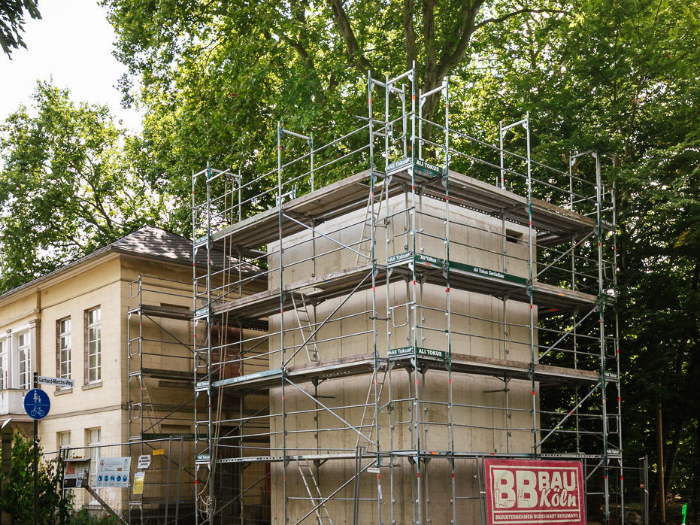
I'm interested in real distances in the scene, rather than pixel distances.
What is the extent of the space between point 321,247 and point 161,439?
643cm

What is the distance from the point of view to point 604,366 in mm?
22265

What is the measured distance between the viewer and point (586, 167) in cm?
2438

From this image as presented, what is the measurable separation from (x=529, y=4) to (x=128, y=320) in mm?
15190

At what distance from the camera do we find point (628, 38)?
2335 centimetres

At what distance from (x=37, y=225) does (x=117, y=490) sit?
19.1 m

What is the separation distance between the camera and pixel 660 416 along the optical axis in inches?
947

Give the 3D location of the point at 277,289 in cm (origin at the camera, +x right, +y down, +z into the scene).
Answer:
(-166, 63, 2017)

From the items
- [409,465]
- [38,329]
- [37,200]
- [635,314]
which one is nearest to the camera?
[409,465]

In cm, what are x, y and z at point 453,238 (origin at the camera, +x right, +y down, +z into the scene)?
(227, -55, 1979)

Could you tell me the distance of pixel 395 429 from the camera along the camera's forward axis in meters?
18.0

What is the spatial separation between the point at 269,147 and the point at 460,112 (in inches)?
253

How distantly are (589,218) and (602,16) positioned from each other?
5588 millimetres

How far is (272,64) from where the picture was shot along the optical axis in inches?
1022

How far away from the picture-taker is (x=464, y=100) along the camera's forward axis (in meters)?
30.3

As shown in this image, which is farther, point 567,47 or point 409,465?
point 567,47

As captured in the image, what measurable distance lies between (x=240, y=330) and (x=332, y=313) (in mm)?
6621

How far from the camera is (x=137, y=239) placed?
2568 centimetres

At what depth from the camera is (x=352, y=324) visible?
1965 cm

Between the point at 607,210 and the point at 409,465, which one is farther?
the point at 607,210

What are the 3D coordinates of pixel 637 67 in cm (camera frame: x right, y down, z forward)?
(742, -508, 2349)

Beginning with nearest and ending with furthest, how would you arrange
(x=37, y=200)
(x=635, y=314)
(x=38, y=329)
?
(x=635, y=314)
(x=38, y=329)
(x=37, y=200)

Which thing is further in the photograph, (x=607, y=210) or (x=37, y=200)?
(x=37, y=200)
